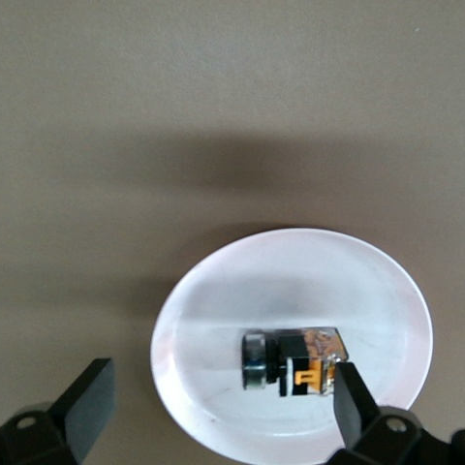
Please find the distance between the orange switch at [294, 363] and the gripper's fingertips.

7.8 cm

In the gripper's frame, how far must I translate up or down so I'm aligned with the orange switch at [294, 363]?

down by 2.7 cm

